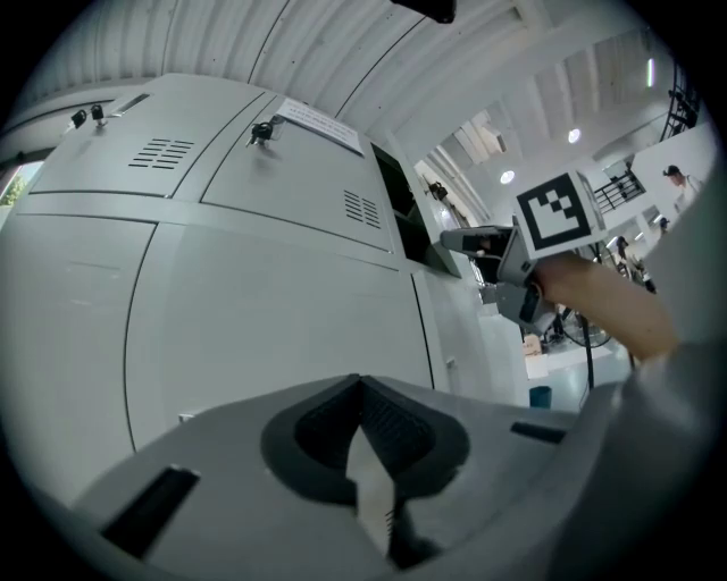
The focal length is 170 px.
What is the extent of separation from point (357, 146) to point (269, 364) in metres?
0.471

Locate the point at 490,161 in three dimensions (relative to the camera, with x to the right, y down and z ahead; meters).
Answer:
(3.084, -3.111, 2.922)

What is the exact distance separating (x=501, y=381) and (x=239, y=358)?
2.018ft

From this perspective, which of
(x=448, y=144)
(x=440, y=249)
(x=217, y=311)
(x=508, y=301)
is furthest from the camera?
(x=448, y=144)

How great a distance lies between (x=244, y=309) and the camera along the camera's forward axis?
119 mm

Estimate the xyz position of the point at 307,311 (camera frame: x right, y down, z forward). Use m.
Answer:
(-0.050, 0.019, 0.151)

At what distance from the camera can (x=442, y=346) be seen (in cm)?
25.2

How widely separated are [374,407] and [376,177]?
40.1 cm

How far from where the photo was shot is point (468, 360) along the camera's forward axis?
0.964 ft

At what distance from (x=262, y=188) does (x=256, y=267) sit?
10.1 cm

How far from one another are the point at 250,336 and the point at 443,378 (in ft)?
0.830

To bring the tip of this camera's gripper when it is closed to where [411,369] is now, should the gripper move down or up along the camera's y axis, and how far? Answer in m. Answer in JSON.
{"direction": "down", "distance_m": 0.049}

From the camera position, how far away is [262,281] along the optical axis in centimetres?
13.5

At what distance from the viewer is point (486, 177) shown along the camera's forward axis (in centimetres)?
330.7

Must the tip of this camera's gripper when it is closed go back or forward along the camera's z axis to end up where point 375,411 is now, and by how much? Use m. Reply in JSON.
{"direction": "back", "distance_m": 0.027}

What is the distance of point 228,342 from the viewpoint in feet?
0.342

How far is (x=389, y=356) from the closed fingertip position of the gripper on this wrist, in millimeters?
87

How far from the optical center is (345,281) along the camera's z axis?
18.9 centimetres

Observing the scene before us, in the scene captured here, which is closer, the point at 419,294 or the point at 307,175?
the point at 307,175

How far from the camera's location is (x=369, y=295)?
0.204m

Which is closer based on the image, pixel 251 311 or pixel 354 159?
pixel 251 311

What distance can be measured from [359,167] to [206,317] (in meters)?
0.362

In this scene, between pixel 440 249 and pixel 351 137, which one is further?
pixel 351 137

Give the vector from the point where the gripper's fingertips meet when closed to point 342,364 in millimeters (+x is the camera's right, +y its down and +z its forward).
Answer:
(-26, 17, 43)

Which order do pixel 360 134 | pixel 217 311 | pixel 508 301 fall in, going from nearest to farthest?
pixel 217 311 < pixel 508 301 < pixel 360 134

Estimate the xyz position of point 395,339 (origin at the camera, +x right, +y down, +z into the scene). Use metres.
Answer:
(0.042, 0.062, 0.205)

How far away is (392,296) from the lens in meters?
0.228
